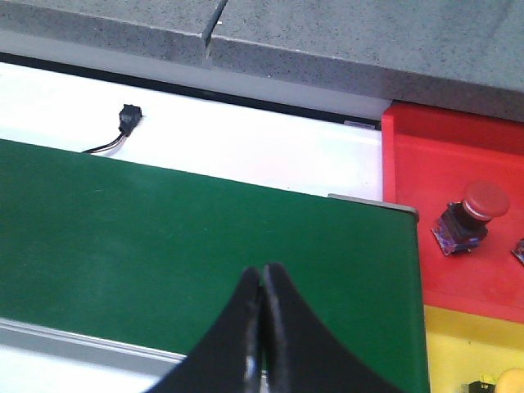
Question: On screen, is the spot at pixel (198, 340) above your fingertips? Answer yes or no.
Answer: No.

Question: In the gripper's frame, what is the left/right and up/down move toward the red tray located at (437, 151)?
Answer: In the tool frame, pointing the fingers straight at the red tray located at (437, 151) calls for a shift of 20.8 centimeters to the right and 5.5 centimeters down.

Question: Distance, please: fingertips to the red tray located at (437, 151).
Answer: About 41.6 centimeters straight-line.

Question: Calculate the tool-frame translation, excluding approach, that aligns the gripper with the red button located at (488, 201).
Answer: You'd move 19.0 centimeters to the right and 5.8 centimeters down.

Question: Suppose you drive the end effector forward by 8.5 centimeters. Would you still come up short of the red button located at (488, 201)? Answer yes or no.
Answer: yes

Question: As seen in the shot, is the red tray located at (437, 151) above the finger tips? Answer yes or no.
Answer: Yes.

